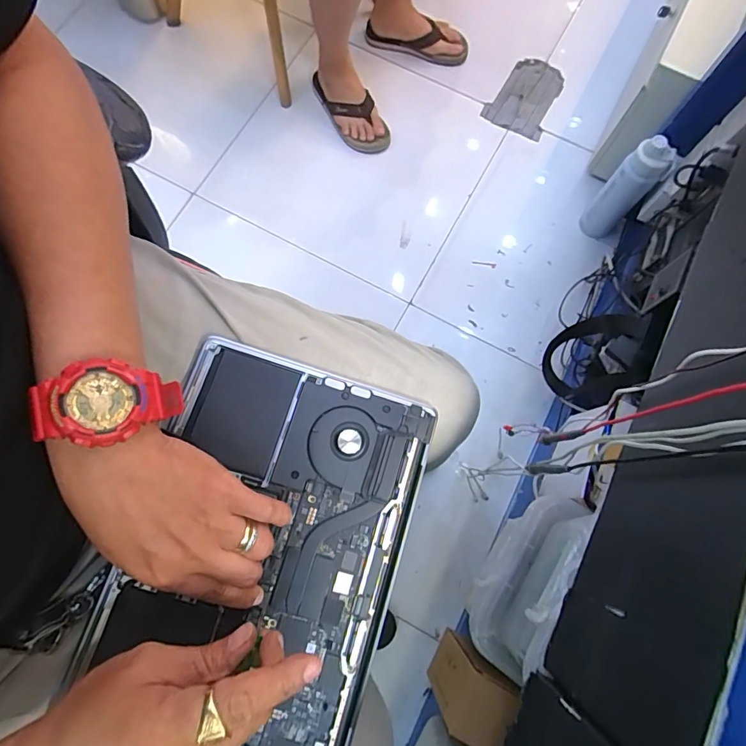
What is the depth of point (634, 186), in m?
0.966
